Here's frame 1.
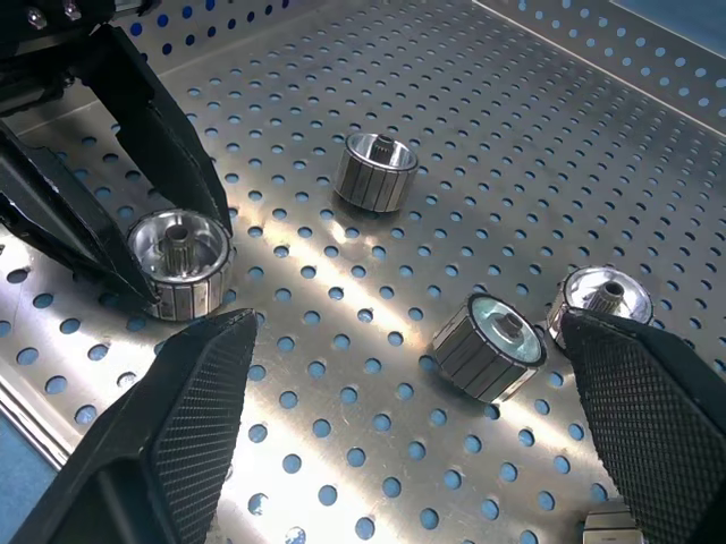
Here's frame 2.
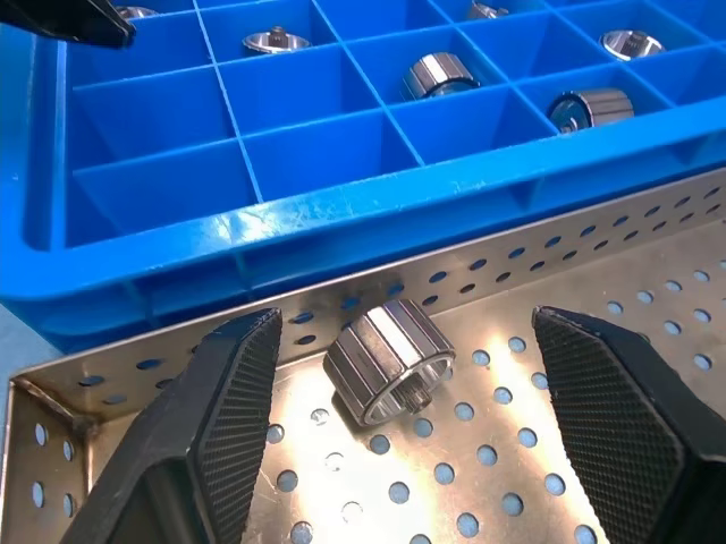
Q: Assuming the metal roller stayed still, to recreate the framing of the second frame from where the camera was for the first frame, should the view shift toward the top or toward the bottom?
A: toward the top
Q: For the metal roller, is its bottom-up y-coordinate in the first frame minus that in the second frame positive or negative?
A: positive
